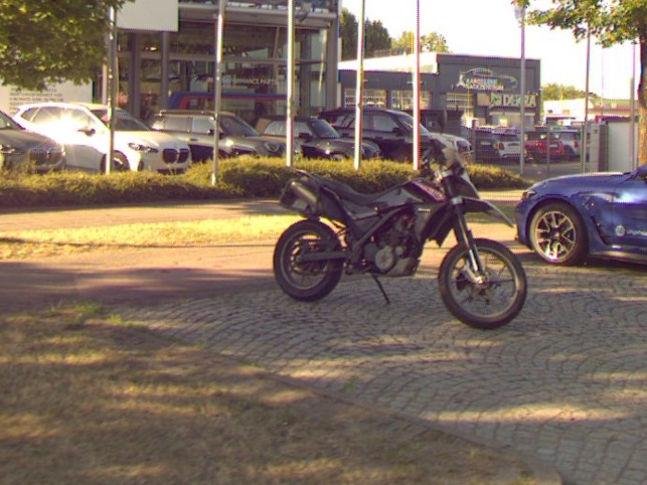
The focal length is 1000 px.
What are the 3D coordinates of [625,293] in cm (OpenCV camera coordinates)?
(263, 40, 904)

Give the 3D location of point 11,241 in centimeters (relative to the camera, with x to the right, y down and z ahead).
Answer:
(-335, -1, 1061)

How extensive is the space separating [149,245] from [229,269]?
75.7 inches

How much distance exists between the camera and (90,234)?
11.6m

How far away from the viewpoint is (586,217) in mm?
10857

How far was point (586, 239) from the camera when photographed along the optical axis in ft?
35.6

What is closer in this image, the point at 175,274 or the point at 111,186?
the point at 175,274

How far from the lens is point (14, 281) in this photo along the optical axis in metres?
8.39

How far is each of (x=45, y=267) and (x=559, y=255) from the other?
5.43 m

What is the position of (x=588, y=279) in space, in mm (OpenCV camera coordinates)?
(2496, 318, 9782)

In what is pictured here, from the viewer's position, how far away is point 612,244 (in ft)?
35.0

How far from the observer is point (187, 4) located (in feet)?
86.3

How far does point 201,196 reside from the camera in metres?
16.7

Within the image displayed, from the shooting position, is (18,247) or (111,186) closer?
(18,247)

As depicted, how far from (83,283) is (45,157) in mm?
9664

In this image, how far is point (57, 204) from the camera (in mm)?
14652

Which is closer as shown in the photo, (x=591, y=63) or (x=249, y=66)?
(x=591, y=63)

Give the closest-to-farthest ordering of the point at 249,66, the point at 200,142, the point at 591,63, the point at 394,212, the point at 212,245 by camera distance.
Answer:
the point at 394,212 < the point at 212,245 < the point at 200,142 < the point at 591,63 < the point at 249,66

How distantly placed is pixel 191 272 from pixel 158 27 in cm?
1729

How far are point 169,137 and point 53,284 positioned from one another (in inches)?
452

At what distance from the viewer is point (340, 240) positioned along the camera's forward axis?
315 inches

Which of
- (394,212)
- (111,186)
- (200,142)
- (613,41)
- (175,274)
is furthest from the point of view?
(200,142)

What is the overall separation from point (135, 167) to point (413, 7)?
264 inches
